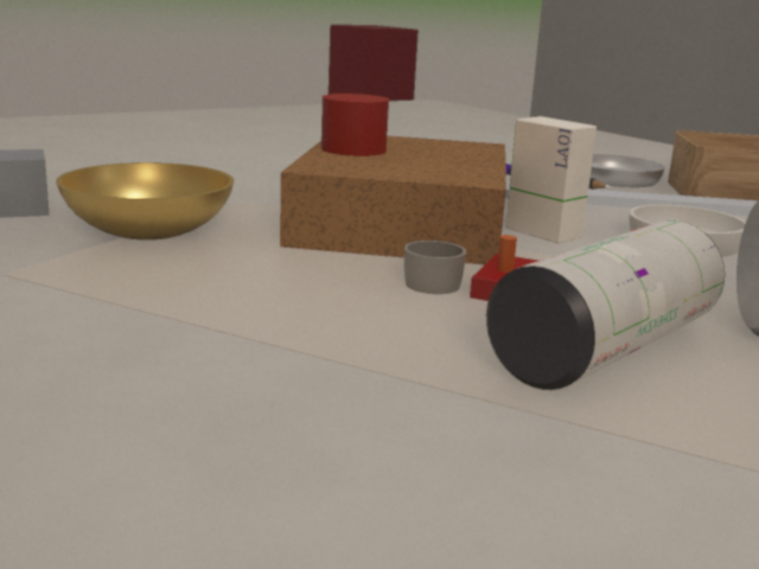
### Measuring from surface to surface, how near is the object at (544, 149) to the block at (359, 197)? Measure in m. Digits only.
0.004

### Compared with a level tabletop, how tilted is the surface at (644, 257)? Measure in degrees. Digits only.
30

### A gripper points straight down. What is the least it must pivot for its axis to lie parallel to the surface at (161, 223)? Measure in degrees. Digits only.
39

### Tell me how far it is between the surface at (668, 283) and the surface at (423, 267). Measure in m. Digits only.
0.134

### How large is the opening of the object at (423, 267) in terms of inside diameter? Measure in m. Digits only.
0.031

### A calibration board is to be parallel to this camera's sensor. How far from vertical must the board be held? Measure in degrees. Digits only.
19

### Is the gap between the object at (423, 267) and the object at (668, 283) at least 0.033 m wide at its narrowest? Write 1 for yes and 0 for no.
1

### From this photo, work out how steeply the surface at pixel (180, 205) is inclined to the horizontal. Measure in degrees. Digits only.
72

